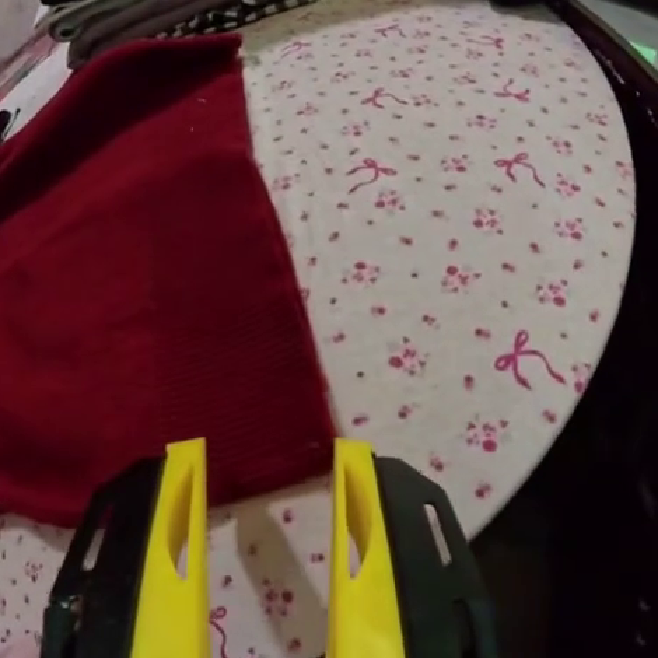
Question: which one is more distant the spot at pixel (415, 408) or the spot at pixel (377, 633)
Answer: The spot at pixel (415, 408) is the more distant one.

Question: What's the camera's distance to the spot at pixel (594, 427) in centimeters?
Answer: Roughly 16.1 cm from the viewpoint.

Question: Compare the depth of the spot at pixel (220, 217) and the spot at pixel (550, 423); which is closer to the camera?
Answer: It looks like the spot at pixel (550, 423) is nearer.

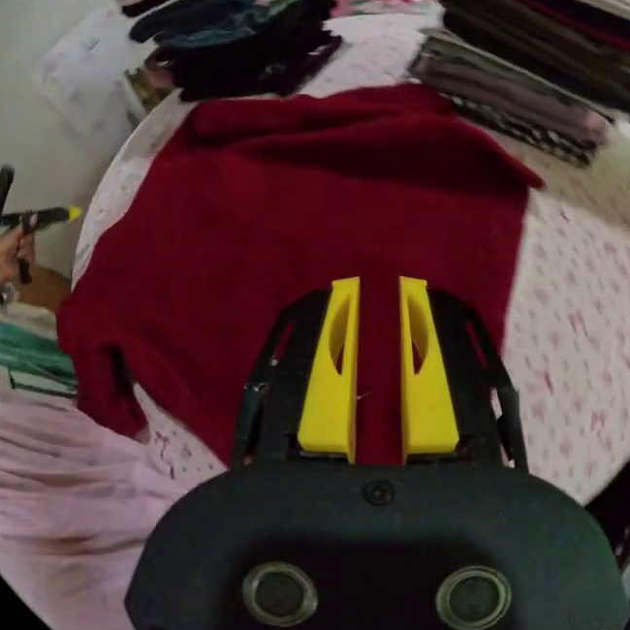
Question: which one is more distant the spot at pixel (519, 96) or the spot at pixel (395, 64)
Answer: The spot at pixel (395, 64) is the more distant one.

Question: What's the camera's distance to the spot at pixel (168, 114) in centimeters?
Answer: Roughly 56.2 cm from the viewpoint.

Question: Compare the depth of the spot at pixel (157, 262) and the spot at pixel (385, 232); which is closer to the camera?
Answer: It looks like the spot at pixel (385, 232) is nearer.

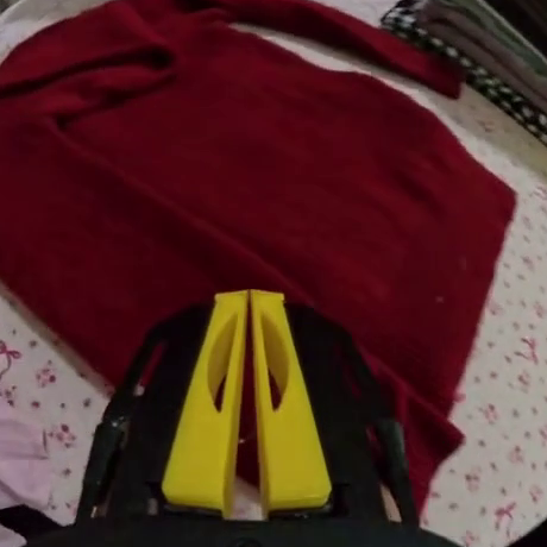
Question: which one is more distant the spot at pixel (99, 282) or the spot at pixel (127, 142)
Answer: The spot at pixel (127, 142) is the more distant one.

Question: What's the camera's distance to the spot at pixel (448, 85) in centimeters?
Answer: Roughly 37.9 cm from the viewpoint.

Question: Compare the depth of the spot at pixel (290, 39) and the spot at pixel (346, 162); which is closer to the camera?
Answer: It looks like the spot at pixel (346, 162) is nearer.

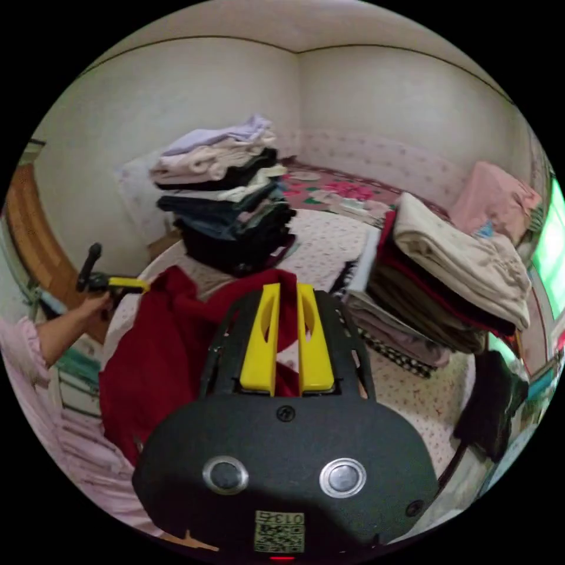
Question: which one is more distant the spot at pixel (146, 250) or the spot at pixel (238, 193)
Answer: The spot at pixel (146, 250) is the more distant one.

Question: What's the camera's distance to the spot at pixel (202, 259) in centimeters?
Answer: Roughly 56.1 cm from the viewpoint.

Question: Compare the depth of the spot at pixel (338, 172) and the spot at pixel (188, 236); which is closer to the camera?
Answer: It looks like the spot at pixel (188, 236) is nearer.

